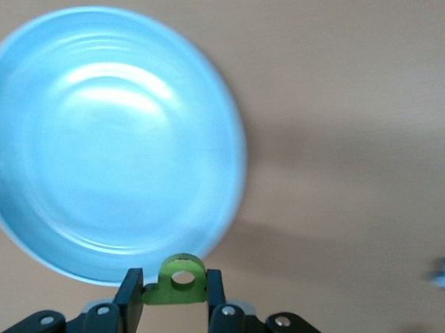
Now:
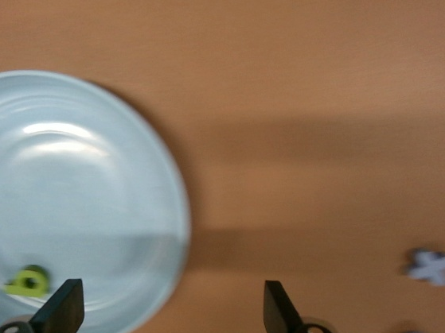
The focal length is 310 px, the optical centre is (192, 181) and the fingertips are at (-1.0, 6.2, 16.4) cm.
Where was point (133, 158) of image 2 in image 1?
[193, 117]
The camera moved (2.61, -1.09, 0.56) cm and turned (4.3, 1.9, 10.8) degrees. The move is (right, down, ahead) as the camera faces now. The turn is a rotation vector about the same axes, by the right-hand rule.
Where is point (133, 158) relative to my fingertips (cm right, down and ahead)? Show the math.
In image 1: (193, 117)
Lens distortion: small
With the camera's turn undone = (193, 117) rotated by (-4.3, -1.9, -10.8) degrees = (173, 143)
Parallax in x = 173 − 133 = 40 px
Pixels from centre = 173 − 192 = -19 px
Depth = (focal length × move right − pixels from centre × move ahead) ÷ parallax = (310 × 2.61 − (-19) × 0.56) ÷ 40 = (809.1 − (-10.64)) ÷ 40 = 819.74 ÷ 40 = 20.5 cm
Right of the camera = (x − centre x) × depth ÷ focal length = (133 − 192) × 20.5 ÷ 310 = -3.9 cm
Down from the camera = (y − centre y) × depth ÷ focal length = (158 − 181) × 20.5 ÷ 310 = -1.5 cm
From the fingertips = (right, down, depth) − fingertips = (-3.9, -1.5, 20.5) − (-1.0, 6.2, 16.4) = (-2.9, -7.7, 4.1) cm
Is that point where the fingertips would close? no
